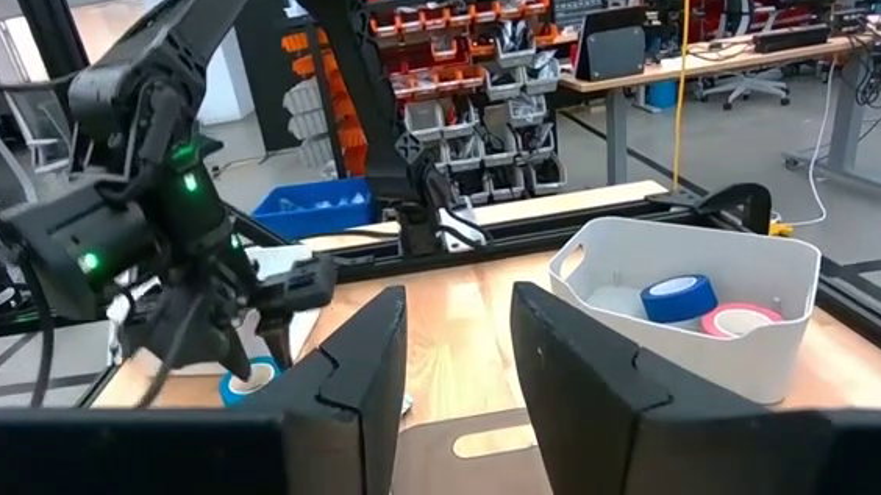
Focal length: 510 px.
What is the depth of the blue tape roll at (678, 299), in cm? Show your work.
Actual size ≈ 6.1 cm
Edges: (645, 310), (711, 288)
Size in the image = √((711 − 645)² + (310 − 288)²) = 70 px
Depth = focal length × actual size / size in the image = 510 × 6.1 / 70 = 44.4 cm
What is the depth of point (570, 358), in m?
0.074
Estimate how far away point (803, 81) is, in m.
4.298
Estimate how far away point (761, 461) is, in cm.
4.0
